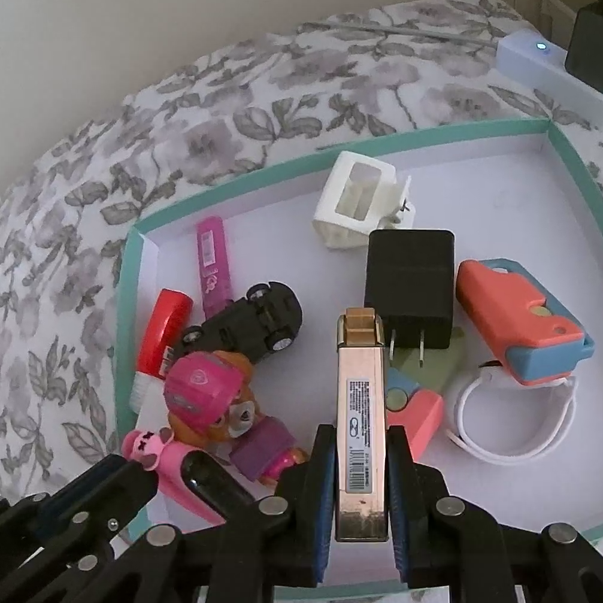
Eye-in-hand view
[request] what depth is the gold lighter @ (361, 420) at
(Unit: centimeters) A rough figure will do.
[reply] 11 cm.
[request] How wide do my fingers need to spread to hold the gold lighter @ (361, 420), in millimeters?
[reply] 15 mm.
